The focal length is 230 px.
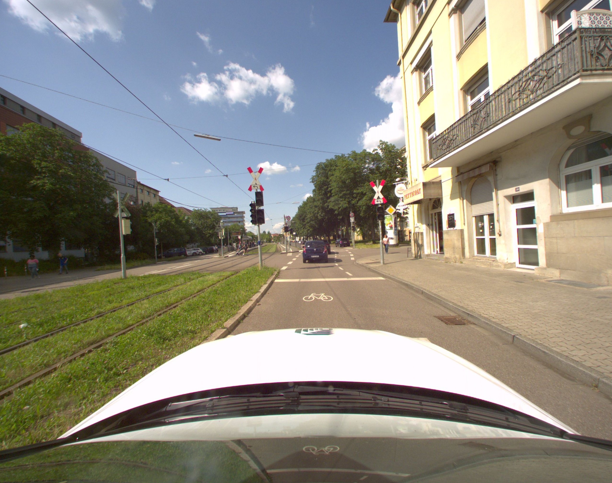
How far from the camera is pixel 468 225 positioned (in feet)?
31.2

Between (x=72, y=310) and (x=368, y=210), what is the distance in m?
28.5

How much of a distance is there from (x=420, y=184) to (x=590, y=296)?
303 inches

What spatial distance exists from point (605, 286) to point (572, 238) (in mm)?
1318

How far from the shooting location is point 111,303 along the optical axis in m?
6.60

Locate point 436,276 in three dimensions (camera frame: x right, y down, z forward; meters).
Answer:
(4.37, 1.15, 7.62)

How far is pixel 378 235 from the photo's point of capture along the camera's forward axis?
242 ft

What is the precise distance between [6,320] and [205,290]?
418 centimetres

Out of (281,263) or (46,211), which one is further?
(46,211)

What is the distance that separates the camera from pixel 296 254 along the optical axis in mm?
24278

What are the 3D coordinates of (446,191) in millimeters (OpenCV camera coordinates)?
(6532, -2298, 10607)

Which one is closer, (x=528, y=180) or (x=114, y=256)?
(x=528, y=180)

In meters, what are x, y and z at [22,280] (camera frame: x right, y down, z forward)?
(-19.66, 2.70, 16.53)

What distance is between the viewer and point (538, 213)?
660 cm

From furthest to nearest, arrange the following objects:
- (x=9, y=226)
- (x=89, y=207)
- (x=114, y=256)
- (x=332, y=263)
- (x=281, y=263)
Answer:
(x=114, y=256), (x=89, y=207), (x=9, y=226), (x=281, y=263), (x=332, y=263)

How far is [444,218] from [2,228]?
32110 millimetres

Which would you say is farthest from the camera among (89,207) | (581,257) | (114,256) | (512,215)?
(114,256)

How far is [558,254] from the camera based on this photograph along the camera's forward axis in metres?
6.01

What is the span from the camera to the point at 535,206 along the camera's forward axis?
6681 millimetres

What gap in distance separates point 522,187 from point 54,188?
30.8 metres

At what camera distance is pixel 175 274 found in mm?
12587

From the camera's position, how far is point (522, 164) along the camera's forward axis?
6991 mm

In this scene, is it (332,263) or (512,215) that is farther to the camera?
(332,263)
